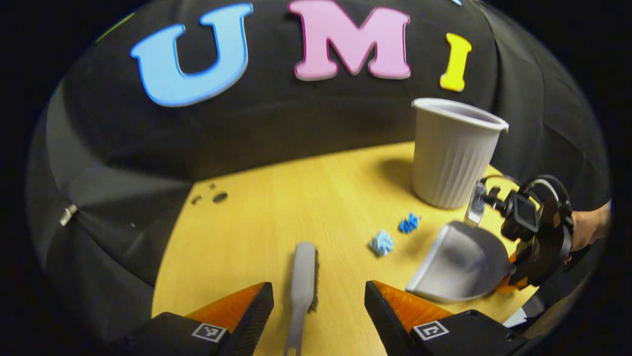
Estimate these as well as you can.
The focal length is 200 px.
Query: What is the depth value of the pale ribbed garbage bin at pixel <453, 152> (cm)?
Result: 32.7 centimeters.
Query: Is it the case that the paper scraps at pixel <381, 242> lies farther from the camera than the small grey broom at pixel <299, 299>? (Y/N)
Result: Y.
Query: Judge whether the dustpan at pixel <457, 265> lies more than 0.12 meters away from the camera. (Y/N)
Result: Y.
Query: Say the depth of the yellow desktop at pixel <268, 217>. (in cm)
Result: It's roughly 46.0 centimeters from the lens.
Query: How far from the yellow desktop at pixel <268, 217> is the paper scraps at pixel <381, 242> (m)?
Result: That's roughly 0.273 meters.
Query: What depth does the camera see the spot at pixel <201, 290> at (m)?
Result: Looks like 0.281 meters.
